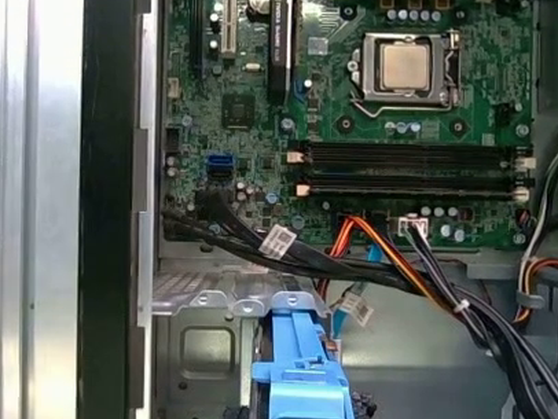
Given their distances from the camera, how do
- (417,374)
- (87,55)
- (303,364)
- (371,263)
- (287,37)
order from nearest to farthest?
(303,364) → (87,55) → (287,37) → (371,263) → (417,374)

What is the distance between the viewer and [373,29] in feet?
1.191

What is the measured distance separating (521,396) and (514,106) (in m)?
0.187

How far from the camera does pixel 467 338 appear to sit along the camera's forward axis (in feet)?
1.261

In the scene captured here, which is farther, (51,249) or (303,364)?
(51,249)

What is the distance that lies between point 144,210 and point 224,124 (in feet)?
0.531

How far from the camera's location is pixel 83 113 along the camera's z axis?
19.9 centimetres

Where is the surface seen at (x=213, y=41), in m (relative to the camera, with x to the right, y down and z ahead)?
(-0.042, -0.109, 0.352)

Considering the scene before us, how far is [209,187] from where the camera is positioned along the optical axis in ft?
1.166

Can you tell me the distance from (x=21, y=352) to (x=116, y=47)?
26.2cm

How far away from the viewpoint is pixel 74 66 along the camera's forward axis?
37.2cm

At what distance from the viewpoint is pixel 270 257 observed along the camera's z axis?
29.6cm

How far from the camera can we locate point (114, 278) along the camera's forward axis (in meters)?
0.199

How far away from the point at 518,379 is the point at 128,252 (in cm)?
20.4

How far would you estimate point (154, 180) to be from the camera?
0.209 metres

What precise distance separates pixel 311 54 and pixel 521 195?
0.536 ft

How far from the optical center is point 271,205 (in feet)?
1.175

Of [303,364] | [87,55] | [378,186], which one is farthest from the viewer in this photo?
[378,186]

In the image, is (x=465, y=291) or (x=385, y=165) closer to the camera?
(x=465, y=291)

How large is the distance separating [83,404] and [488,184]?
10.97 inches

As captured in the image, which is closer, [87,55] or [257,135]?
[87,55]

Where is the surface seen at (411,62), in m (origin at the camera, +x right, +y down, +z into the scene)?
(0.087, -0.097, 0.361)

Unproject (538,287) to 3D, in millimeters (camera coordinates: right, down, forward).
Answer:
(164, 50, 347)
